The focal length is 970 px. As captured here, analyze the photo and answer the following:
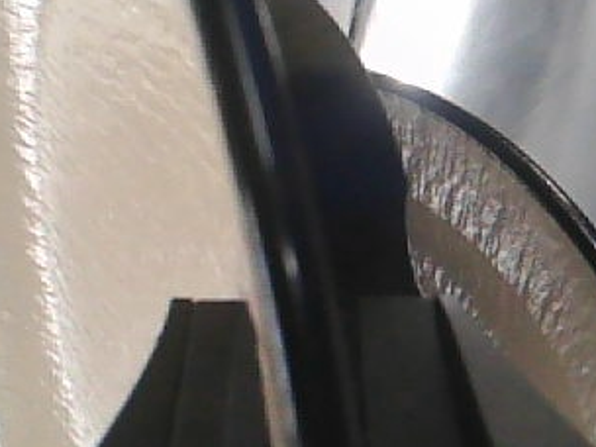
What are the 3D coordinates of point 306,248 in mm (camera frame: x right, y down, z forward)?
(1, 2, 88)

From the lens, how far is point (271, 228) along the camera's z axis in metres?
0.088

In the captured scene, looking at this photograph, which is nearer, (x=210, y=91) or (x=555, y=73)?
(x=210, y=91)

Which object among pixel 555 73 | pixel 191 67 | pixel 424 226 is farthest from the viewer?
pixel 555 73

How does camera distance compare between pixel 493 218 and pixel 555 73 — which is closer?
pixel 493 218

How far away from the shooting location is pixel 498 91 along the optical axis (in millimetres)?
396

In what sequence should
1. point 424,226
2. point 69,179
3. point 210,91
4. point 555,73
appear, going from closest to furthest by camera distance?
point 210,91 → point 69,179 → point 424,226 → point 555,73

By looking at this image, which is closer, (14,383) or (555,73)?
(14,383)

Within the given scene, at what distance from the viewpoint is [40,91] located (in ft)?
0.694

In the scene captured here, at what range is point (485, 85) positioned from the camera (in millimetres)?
402

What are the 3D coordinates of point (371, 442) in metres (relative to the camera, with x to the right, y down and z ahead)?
(0.006, 0.018, 0.085)

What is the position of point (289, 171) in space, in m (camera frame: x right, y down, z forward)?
(-0.001, -0.005, 0.089)

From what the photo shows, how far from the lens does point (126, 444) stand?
8.8 centimetres

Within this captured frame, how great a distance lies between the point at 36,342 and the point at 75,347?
16 millimetres

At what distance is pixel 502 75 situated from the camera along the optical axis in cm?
39.5

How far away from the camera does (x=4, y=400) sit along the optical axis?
0.236m

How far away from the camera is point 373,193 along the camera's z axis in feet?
0.383

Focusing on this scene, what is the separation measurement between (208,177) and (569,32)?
26.0 centimetres

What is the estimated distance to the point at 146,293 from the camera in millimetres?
188

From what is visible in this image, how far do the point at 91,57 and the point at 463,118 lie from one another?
4.38 inches

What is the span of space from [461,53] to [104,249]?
254 mm

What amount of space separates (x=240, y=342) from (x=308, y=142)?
0.069ft
